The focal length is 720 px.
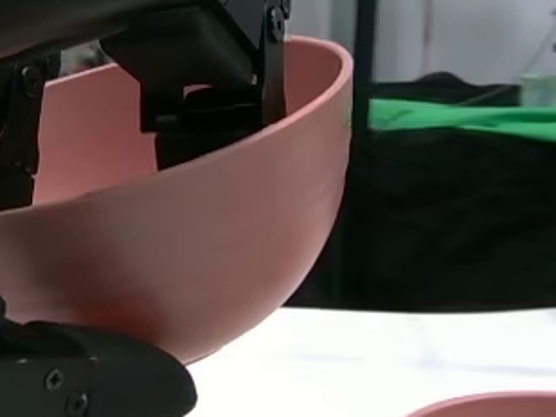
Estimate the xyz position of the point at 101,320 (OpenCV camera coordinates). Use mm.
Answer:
(-32, 21, 128)

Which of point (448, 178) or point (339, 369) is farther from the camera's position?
point (448, 178)

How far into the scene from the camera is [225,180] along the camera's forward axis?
121mm

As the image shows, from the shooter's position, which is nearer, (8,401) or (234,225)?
(8,401)

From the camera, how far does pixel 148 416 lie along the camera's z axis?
12.1 cm

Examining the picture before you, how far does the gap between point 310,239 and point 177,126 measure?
0.117 ft

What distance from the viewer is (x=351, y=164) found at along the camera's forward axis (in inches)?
34.58

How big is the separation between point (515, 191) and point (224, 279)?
0.771 m

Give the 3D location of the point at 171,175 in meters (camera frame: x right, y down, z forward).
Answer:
(-0.017, -0.005, 0.116)

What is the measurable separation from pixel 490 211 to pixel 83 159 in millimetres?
708

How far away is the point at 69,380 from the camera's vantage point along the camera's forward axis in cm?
10.4

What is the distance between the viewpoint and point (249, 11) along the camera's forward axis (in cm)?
12.9

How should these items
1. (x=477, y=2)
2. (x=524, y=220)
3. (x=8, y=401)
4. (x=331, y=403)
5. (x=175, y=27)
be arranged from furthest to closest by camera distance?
(x=477, y=2) → (x=524, y=220) → (x=331, y=403) → (x=175, y=27) → (x=8, y=401)

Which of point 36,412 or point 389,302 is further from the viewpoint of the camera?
point 389,302

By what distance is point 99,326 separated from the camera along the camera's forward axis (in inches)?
5.09

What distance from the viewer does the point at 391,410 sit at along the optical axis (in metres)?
0.334

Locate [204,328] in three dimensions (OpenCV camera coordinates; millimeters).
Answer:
(-14, 23, 137)

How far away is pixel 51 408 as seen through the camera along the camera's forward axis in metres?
0.103

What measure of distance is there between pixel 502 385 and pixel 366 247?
519 mm

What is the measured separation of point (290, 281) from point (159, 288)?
33mm

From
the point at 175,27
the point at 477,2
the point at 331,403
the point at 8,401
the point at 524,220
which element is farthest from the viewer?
the point at 477,2

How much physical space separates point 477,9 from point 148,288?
2046mm

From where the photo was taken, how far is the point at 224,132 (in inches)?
5.54
